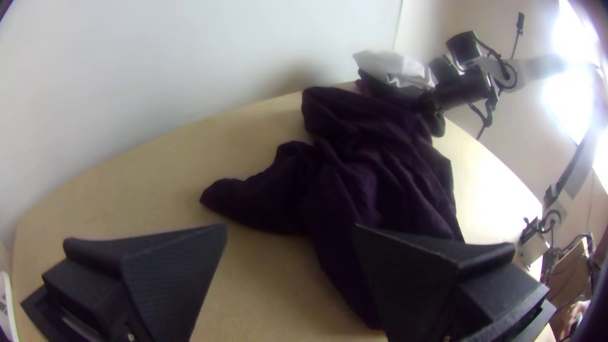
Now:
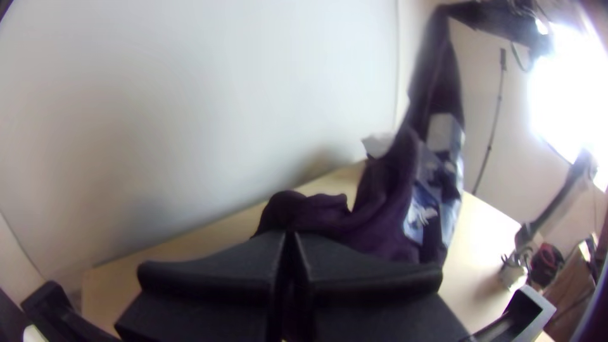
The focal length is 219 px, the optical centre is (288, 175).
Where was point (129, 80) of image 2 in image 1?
out of view
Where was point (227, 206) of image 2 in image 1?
[175, 126]
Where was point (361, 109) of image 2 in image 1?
[354, 29]
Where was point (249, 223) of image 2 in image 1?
[191, 141]
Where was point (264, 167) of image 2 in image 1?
[224, 77]
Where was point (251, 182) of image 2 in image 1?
[206, 95]
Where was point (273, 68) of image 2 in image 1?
out of view
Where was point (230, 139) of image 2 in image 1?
[181, 38]
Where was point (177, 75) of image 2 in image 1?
out of view
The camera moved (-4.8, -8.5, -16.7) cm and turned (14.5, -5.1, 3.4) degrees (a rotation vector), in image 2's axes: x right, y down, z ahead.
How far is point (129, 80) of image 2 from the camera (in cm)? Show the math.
Match in image 1: out of view, so can't triangulate
Estimated depth ~ 39.8 cm
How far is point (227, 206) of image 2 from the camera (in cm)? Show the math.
Match in image 1: (175, 126)
Lens distortion: too large to triangulate
Estimated depth ~ 72.7 cm
